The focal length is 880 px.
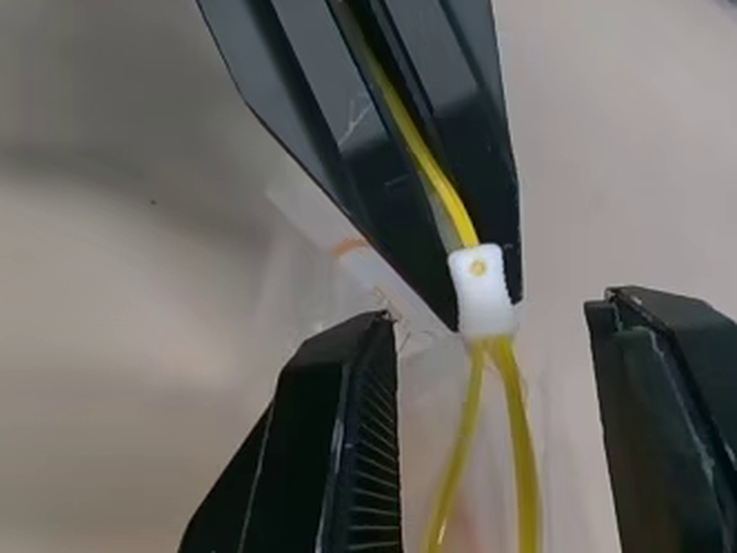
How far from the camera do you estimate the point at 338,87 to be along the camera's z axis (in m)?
0.107

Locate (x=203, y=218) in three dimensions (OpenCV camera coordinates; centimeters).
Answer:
(-4.3, -1.5, 23.1)

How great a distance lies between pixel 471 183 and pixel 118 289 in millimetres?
126

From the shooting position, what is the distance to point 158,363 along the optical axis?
20.8cm

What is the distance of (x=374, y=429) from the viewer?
3.13 inches

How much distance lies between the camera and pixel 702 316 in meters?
0.077

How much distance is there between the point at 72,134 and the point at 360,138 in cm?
13.4

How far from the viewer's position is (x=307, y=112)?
0.108m

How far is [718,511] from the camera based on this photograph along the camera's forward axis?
0.202ft

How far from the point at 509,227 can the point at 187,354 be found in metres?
0.124

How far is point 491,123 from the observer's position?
108mm

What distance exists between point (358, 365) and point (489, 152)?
0.039 metres

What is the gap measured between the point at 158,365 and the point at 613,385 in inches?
5.82

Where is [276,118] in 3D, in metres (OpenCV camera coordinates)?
(-0.011, -0.020, 0.109)

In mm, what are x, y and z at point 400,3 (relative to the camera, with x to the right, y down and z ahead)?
(4, -34, 108)

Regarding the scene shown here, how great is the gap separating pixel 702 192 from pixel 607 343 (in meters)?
0.378

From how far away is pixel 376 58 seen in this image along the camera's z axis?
4.42 inches

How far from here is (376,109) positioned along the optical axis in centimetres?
10.7
